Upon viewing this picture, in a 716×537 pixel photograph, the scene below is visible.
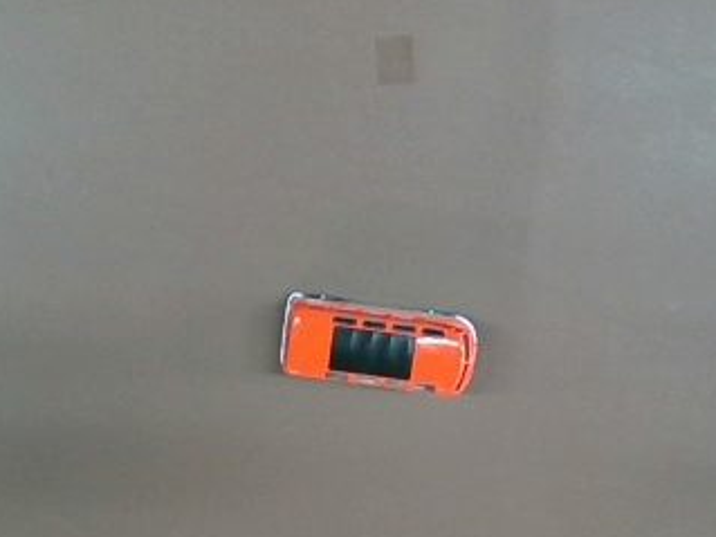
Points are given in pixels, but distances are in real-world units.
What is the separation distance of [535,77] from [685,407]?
0.24 metres

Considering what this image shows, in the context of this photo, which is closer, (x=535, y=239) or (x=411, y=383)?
(x=411, y=383)

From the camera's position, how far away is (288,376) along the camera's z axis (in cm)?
58.8

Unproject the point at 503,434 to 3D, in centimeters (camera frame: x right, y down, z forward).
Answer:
(10.0, 11.4, 59.1)

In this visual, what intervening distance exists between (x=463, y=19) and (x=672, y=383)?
28.0cm

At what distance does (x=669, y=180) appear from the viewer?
22.69 inches

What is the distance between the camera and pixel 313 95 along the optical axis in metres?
0.57

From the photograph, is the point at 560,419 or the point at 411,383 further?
the point at 560,419

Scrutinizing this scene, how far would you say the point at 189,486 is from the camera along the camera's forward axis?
0.59m

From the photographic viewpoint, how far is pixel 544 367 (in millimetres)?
587

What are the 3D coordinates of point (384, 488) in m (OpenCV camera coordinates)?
(0.019, 0.152, 0.594)

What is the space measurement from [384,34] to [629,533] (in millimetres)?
377

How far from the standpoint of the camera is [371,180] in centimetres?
57.7

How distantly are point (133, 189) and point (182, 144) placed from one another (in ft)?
0.14

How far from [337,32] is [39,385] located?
0.31 meters

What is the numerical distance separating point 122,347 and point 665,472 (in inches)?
15.02

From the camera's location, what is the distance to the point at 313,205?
578mm

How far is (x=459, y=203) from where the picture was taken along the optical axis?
57.8 cm

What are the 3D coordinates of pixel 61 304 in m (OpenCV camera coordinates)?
(-0.199, 0.025, 0.583)

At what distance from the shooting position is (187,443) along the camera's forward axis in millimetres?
591
